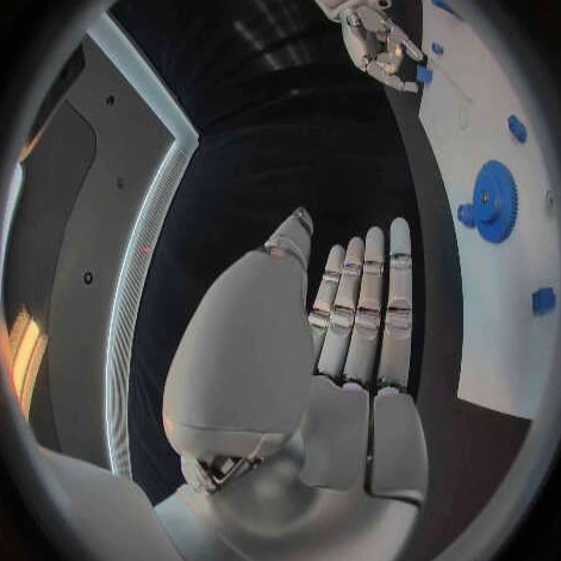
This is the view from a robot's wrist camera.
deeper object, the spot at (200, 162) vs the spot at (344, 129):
The spot at (200, 162)
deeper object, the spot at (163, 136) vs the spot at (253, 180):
The spot at (163, 136)
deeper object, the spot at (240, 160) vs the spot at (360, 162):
The spot at (240, 160)
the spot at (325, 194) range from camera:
653 millimetres
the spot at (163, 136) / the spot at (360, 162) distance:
1540 millimetres
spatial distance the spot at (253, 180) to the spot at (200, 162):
691 millimetres
